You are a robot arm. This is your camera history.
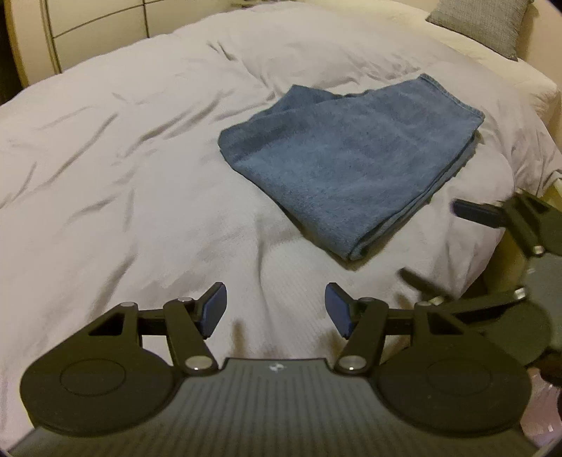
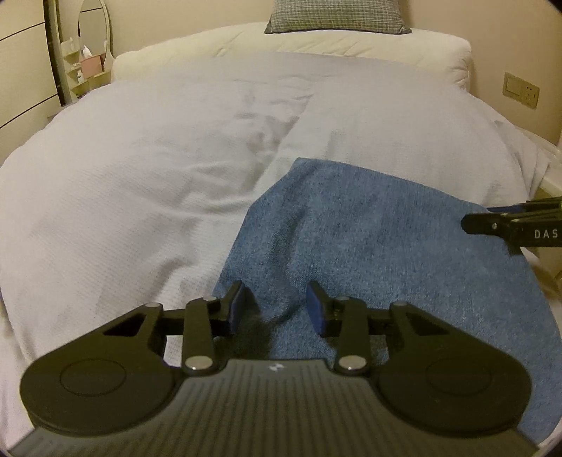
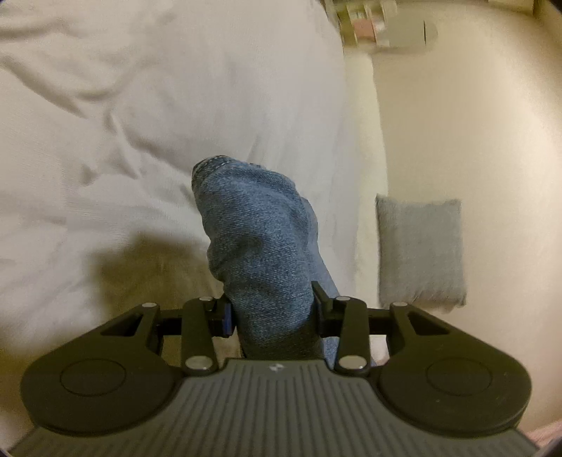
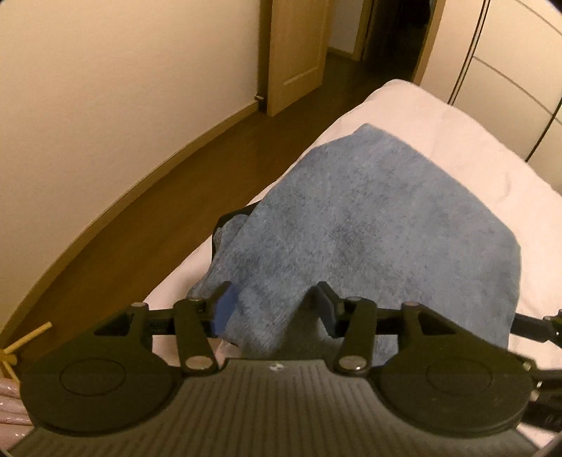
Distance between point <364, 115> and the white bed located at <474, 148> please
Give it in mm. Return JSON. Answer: {"answer_mm": 411}
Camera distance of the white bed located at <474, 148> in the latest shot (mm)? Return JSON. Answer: {"answer_mm": 647}
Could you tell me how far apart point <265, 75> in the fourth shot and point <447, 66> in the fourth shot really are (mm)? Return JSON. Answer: {"answer_mm": 1351}
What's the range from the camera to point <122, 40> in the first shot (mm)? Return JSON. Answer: {"answer_mm": 1419}
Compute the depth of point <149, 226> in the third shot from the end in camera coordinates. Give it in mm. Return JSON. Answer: {"answer_mm": 207}
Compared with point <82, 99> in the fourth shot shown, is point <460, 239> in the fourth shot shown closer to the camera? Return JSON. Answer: {"answer": true}
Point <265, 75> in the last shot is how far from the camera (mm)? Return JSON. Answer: {"answer_mm": 1596}
